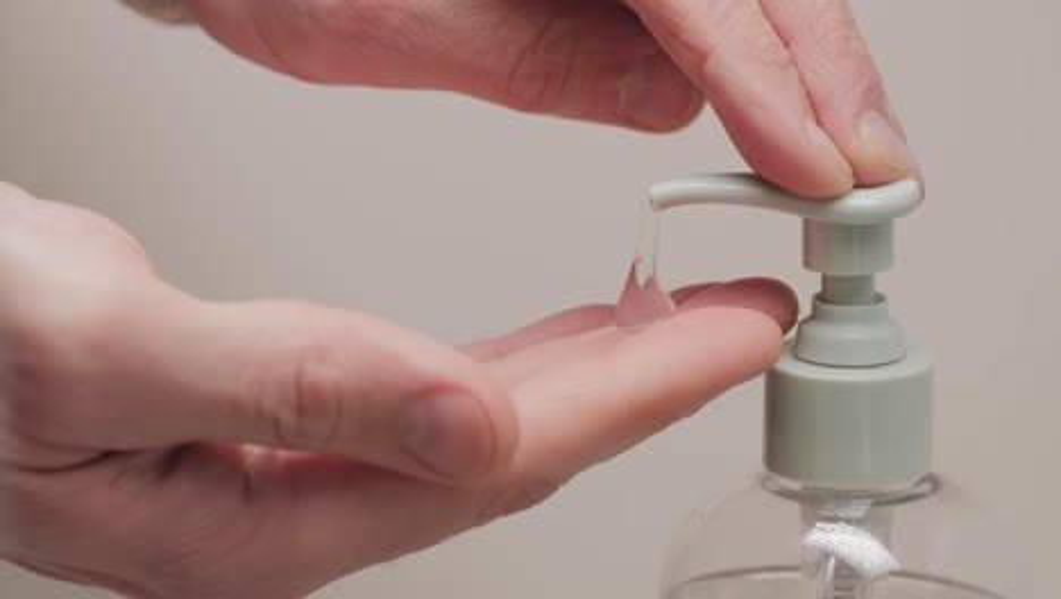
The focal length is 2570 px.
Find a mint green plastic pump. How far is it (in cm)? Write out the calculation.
Location: (837, 343)
Endpoints: (799, 198), (876, 486)
Size in the image = √((876 - 799)² + (486 - 198)²) = 298 px
Physical size ≈ 5.6 cm
Depth = focal length × physical size / size in the image = 2570 × 5.6 / 298 = 48.3 cm
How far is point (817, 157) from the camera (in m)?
0.465
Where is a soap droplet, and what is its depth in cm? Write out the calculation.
Location: (644, 280)
Endpoints: (638, 325), (651, 205)
Size in the image = √((651 - 638)² + (325 - 205)²) = 121 px
Physical size ≈ 2.3 cm
Depth = focal length × physical size / size in the image = 2570 × 2.3 / 121 = 48.9 cm
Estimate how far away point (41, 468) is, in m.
0.414
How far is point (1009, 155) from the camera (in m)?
0.648
